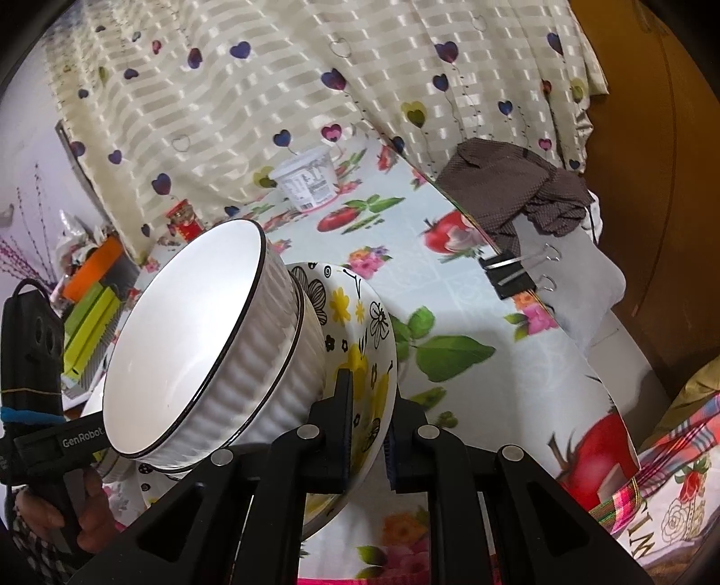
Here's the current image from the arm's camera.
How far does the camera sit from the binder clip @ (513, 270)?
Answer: 19.5 centimeters
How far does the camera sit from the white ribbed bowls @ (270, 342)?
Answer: 8.5 centimeters
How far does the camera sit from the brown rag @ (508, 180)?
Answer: 49.9 centimeters
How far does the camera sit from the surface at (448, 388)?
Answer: 15.7 centimeters
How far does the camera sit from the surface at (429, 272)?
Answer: 23.5 centimeters
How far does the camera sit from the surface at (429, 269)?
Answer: 23.7 centimeters
